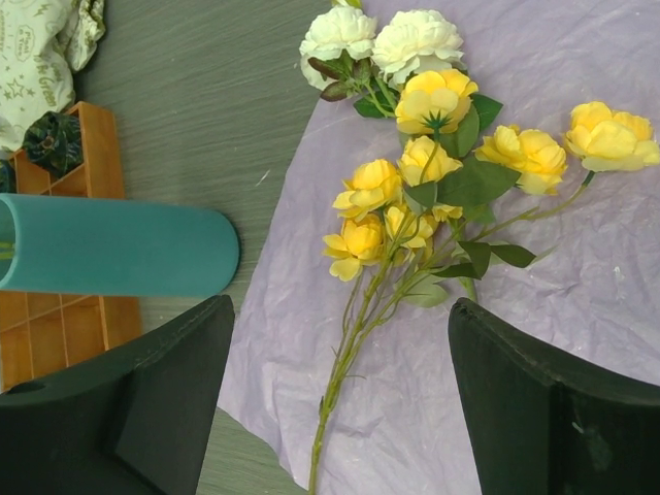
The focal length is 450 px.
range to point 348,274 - 15in
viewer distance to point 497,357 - 4in
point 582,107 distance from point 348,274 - 8in
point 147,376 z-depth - 3in
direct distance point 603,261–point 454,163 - 5in
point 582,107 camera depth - 12in
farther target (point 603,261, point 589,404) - point 603,261
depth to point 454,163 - 12in
